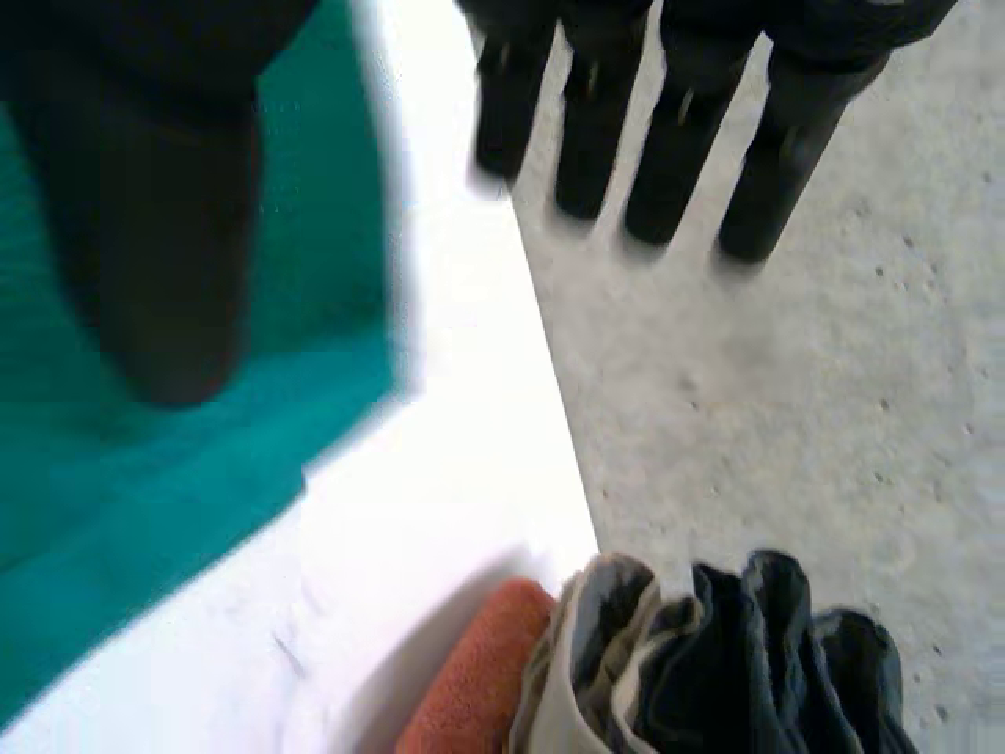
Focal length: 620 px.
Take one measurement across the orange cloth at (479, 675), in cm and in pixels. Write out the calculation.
Real size: about 3.0 cm
Edge pixels: (448, 657), (519, 700)
Size in pixels = sqrt((519 - 448)^2 + (700 - 657)^2) = 83 px
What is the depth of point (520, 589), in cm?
29.2
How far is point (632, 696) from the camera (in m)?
0.196
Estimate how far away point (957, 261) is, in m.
0.442
